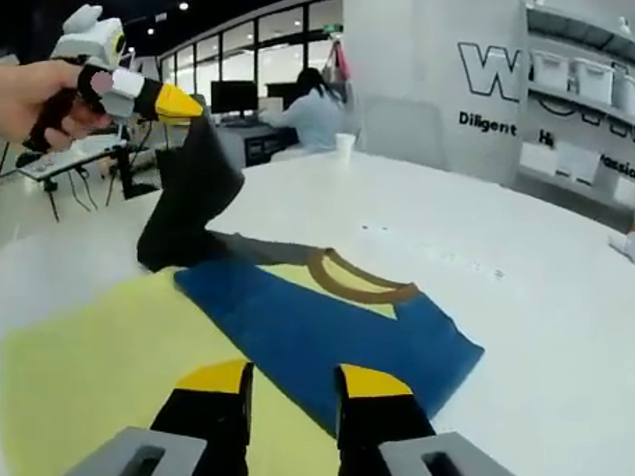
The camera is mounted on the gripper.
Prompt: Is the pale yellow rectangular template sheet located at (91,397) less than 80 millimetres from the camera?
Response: no

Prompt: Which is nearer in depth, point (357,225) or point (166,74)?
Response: point (357,225)

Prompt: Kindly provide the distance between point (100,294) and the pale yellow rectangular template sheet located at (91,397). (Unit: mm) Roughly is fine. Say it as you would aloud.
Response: one hundred fifty-seven millimetres

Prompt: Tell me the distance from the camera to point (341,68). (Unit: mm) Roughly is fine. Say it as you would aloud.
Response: two thousand three hundred forty-five millimetres

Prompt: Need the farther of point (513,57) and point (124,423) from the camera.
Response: point (513,57)

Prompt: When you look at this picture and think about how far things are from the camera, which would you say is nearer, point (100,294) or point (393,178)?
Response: point (100,294)

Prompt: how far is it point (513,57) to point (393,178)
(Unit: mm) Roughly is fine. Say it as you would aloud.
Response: two thousand one hundred seventeen millimetres

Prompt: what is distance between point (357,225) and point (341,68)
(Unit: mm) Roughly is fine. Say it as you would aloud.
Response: two thousand three hundred ninety-nine millimetres

